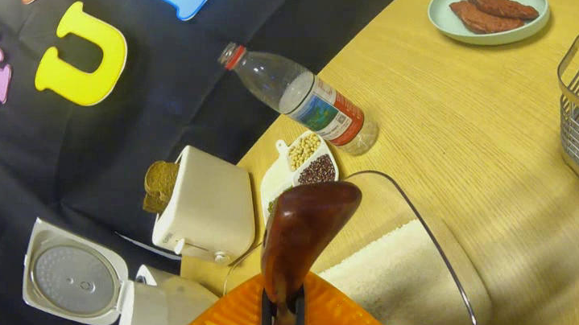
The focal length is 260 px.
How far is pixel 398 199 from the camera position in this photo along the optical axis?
0.868ft

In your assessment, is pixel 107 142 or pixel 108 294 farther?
pixel 107 142

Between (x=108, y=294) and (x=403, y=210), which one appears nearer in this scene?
(x=403, y=210)

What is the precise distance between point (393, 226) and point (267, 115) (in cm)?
55.9

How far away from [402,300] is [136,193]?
943 mm

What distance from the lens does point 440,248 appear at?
194mm

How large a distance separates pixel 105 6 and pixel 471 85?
82.5 centimetres

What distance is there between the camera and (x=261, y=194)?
461 mm

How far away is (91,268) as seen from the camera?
1.232 ft

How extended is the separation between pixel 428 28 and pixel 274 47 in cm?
38.4

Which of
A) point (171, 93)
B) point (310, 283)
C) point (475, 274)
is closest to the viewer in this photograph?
point (310, 283)

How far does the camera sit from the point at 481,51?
0.240m

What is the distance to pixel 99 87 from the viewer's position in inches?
23.07

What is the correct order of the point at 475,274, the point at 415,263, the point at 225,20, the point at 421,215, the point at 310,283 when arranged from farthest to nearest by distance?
the point at 225,20 > the point at 421,215 > the point at 415,263 > the point at 475,274 > the point at 310,283

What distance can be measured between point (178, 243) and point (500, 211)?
428 millimetres

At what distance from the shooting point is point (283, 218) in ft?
0.263

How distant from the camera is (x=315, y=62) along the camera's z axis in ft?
2.071

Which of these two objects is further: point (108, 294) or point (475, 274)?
point (108, 294)

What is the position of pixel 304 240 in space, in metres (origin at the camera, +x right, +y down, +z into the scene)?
(0.005, 0.029, 0.083)

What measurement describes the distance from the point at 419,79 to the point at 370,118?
4.51 inches

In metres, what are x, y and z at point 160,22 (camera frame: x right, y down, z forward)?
(-0.326, -0.408, 0.514)

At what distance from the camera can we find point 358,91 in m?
0.426

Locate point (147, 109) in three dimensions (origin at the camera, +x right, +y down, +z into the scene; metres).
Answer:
(-0.413, -0.176, 0.667)
